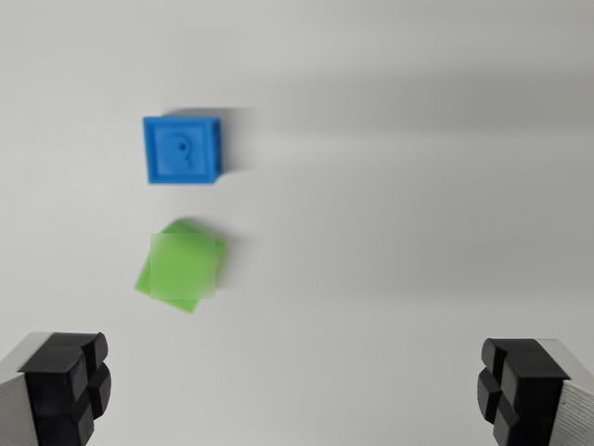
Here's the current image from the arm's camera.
- Point to a green cube.
- (182, 265)
- Depth to the blue cube, please. Roughly is fine. Don't use digits.
- Thirty-eight centimetres
- From the camera, how far is the plain white desk at (418, 232)? Roughly is fine. Don't use digits.
- Forty-five centimetres
